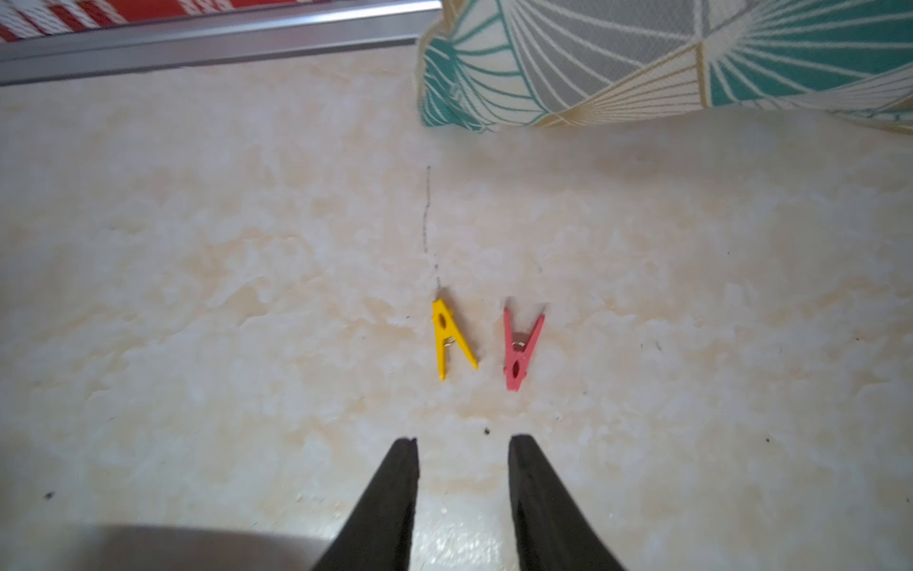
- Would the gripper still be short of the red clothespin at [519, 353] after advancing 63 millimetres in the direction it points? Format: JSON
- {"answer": true}
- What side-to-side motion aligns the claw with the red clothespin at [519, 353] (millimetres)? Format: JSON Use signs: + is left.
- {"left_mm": -43}
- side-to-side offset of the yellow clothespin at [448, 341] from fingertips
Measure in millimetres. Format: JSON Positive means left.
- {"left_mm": 9}
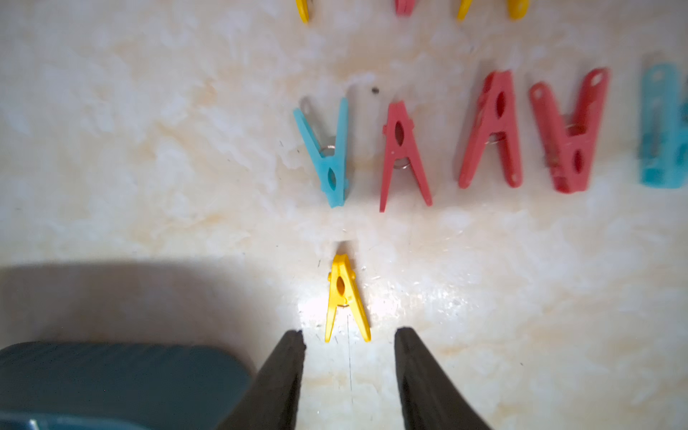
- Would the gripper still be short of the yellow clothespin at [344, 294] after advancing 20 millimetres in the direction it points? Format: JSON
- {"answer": true}
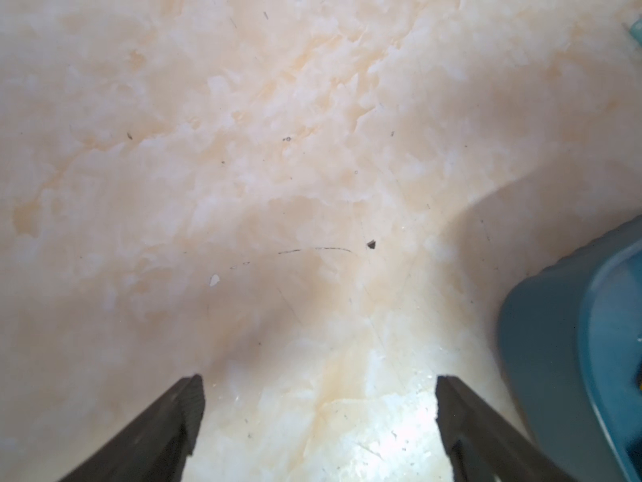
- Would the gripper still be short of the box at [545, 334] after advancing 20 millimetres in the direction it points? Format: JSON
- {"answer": true}
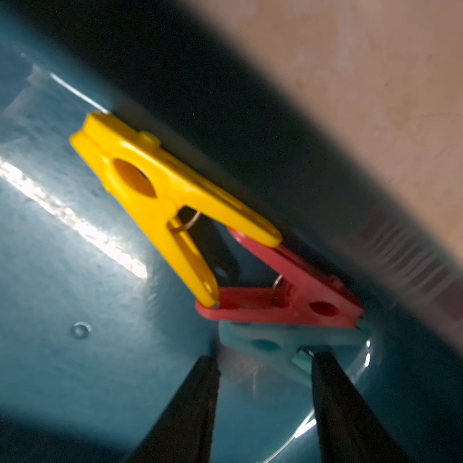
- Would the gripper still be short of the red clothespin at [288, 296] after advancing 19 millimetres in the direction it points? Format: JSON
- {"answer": false}
